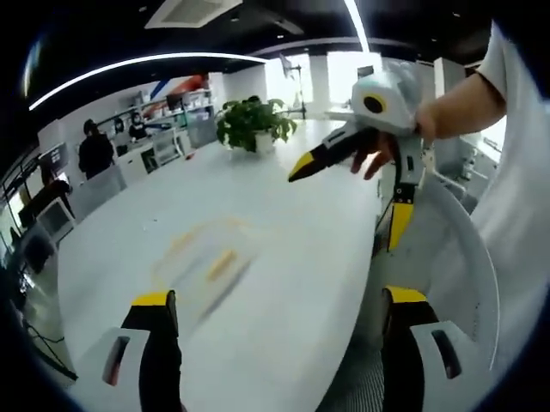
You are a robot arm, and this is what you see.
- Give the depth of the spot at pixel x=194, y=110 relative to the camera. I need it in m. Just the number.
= 4.649
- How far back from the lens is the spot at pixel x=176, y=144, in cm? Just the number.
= 263.1
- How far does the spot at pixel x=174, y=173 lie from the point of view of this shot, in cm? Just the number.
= 81.6
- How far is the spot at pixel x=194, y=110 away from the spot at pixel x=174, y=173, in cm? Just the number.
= 520.1
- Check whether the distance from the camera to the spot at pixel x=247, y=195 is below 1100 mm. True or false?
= True.
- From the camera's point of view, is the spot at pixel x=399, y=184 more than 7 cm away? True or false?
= True.
